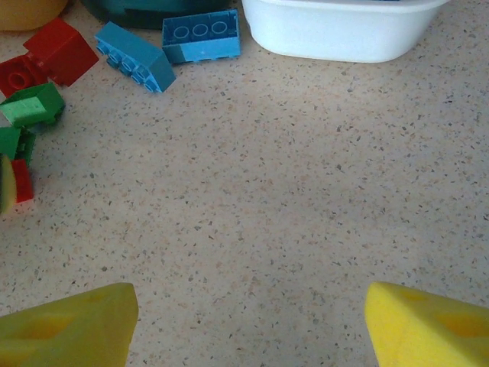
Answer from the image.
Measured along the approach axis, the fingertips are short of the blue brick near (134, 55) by 185 millimetres.
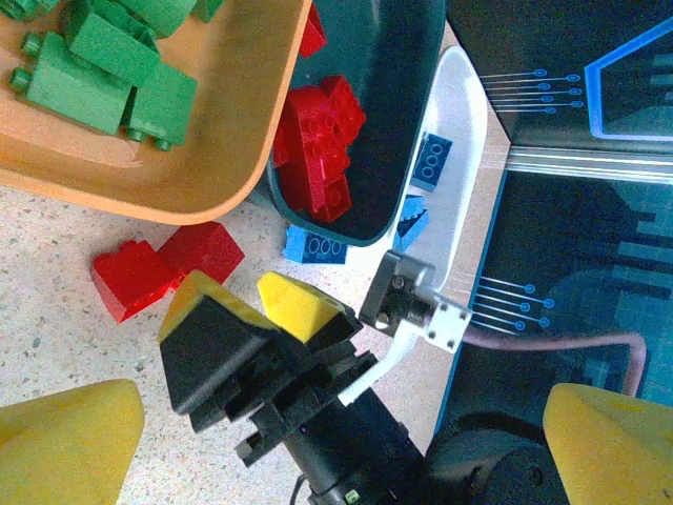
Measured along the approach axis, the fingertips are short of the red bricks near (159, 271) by 132 millimetres.
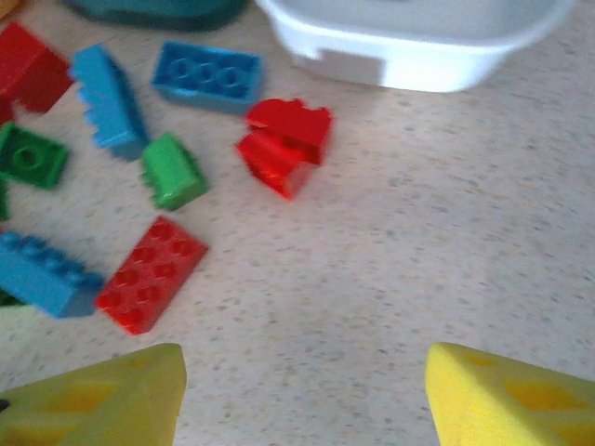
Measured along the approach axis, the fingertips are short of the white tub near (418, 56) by 133 millimetres.
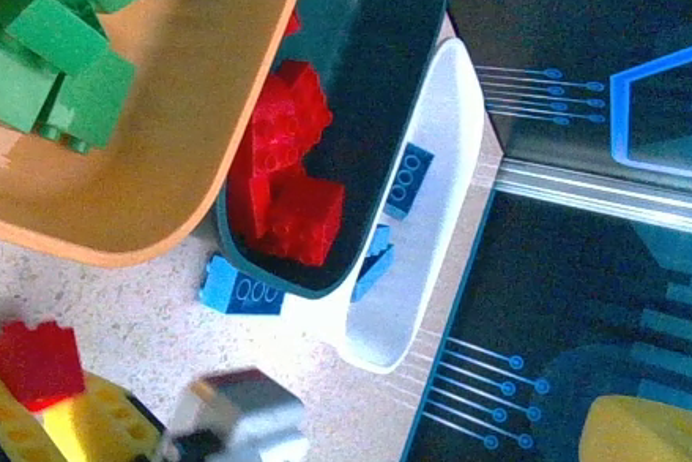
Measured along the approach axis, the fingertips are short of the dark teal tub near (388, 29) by 357 millimetres.
